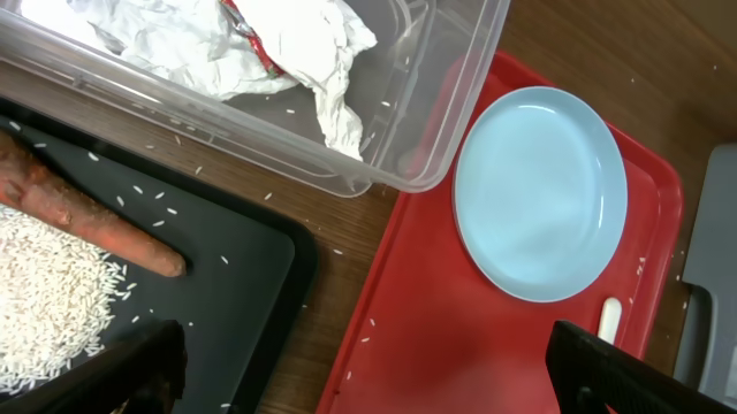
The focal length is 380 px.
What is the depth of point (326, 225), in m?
0.281
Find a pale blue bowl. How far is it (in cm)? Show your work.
Location: (541, 182)
Opposite edges: (540, 87), (540, 301)
Apparent size = 301 - 87 = 214 px
Actual size ~ 18.7 cm
Distance from the camera = focal length * actual size / apparent size = 380 * 18.7 / 214 = 33.2 cm
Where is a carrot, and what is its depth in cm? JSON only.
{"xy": [37, 193], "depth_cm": 20.0}
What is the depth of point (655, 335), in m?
0.391
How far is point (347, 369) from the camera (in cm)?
28.3
